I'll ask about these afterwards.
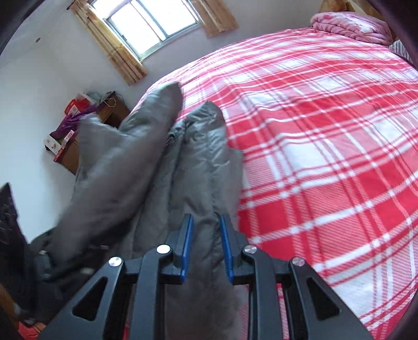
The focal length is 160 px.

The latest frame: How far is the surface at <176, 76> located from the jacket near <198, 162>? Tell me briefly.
Roughly 83.9cm.
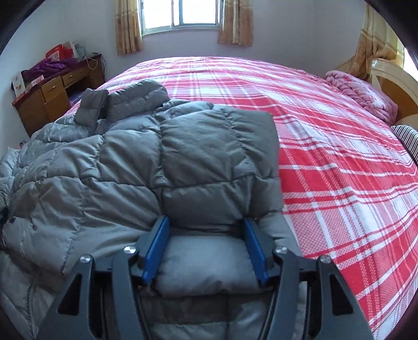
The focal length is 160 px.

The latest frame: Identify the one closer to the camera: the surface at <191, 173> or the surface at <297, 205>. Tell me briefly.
The surface at <191, 173> is the nearer one.
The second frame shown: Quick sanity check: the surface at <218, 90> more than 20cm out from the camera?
Yes
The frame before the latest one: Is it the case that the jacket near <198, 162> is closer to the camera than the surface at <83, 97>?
Yes
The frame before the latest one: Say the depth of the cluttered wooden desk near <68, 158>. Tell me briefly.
Roughly 139.5cm.
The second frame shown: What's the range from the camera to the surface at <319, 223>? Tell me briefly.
Maybe 12.8cm.
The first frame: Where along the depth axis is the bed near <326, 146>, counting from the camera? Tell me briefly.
15.0cm from the camera.
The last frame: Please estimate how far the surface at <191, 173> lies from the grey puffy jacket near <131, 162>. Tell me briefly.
They're about 5.2cm apart.
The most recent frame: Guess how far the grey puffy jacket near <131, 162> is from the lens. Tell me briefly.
12.3cm, roughly.
